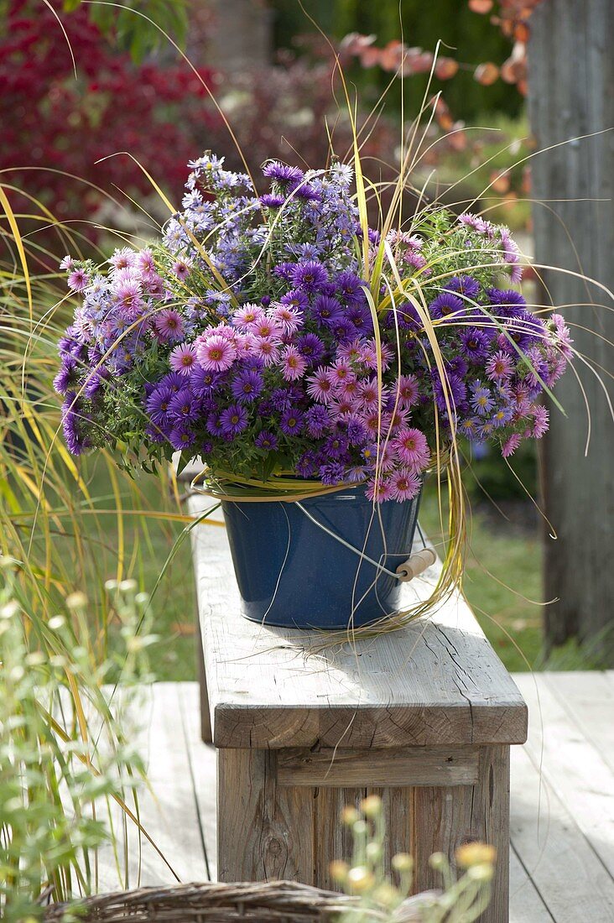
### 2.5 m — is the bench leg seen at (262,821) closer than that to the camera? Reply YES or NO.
YES.

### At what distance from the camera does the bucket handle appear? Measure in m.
Maybe 1.87 m.

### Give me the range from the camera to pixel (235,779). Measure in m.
Somewhere near 1.76 m.

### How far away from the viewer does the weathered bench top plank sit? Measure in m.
About 1.77 m.

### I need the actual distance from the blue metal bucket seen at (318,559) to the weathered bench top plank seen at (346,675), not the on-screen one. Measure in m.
About 0.14 m.

